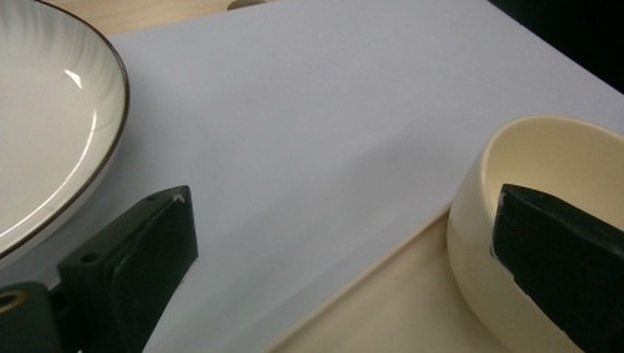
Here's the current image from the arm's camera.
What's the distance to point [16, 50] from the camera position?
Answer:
18.0 cm
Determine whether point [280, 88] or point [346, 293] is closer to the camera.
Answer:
point [346, 293]
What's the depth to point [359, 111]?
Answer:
22.3 cm
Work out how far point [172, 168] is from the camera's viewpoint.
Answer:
17.2 cm
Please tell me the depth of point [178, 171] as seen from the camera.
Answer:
17.2 cm
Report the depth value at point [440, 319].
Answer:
15.3 cm
